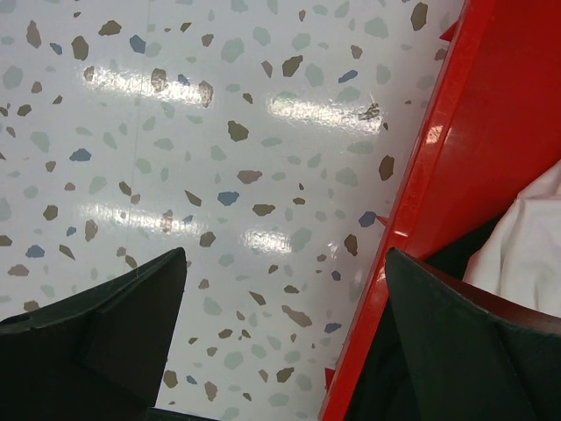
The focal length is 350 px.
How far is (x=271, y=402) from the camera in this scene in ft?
1.077

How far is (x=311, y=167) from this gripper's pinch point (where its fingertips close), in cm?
15.4

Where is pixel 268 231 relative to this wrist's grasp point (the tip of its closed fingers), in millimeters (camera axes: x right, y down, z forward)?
(-15, -5, 151)

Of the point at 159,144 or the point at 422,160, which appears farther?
the point at 159,144

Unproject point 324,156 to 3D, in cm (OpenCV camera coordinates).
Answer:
(3.1, -4.9, 28.8)

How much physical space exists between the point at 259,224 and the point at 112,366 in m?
0.216

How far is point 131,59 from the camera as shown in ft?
0.928

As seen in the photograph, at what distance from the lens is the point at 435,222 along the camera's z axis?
0.286 m

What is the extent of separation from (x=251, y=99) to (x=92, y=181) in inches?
6.20

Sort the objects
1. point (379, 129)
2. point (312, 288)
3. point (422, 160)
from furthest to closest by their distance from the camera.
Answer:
1. point (312, 288)
2. point (379, 129)
3. point (422, 160)

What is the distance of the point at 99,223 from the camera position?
308 millimetres

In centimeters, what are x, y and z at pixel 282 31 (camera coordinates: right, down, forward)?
(-0.4, -14.7, 27.3)

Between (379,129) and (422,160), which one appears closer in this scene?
(422,160)

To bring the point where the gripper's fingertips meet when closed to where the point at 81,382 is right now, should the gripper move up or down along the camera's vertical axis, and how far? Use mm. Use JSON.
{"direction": "down", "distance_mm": 18}

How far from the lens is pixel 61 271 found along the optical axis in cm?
31.8

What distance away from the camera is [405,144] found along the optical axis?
0.926 feet

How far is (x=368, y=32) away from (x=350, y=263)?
0.189 metres

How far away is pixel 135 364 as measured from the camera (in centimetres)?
10.0

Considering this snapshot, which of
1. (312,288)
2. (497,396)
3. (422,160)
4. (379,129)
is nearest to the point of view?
(497,396)

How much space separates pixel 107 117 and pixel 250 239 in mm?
160

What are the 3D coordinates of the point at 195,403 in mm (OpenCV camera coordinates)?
(-90, 182, 333)

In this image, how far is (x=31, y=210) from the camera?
0.310 m

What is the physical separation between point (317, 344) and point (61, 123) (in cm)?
29.9

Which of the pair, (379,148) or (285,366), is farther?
(285,366)

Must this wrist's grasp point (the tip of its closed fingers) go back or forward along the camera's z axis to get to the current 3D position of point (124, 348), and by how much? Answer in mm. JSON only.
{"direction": "back", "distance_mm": 56}

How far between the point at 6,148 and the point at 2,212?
0.193 ft

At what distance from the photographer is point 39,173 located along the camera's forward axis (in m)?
0.303
